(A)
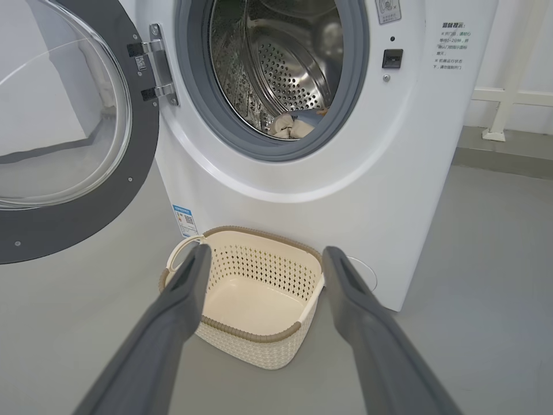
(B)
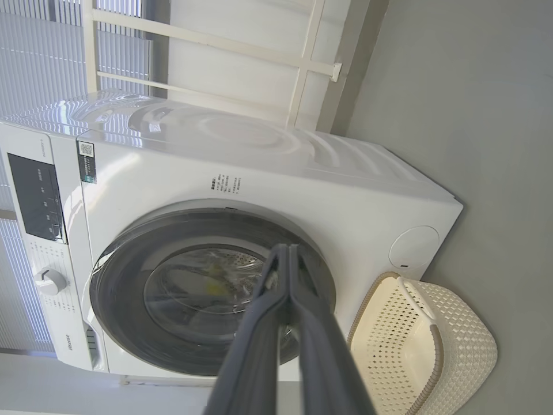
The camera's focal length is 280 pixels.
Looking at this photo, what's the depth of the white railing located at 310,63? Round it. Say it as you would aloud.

One hundred one centimetres.

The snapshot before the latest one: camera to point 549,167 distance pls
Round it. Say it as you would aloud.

Ninety-one centimetres.

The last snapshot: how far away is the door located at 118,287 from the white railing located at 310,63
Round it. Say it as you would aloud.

Ninety-three centimetres.

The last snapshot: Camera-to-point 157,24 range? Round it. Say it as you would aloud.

Ninety-one centimetres.

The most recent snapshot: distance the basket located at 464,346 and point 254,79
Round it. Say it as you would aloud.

One hundred three centimetres.

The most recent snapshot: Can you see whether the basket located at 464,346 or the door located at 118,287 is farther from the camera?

The door.

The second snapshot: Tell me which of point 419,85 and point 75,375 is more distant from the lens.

Point 75,375.

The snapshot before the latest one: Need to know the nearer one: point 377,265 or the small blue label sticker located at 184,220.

Point 377,265.

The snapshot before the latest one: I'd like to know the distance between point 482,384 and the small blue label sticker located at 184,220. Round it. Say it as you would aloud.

Sixty-five centimetres.

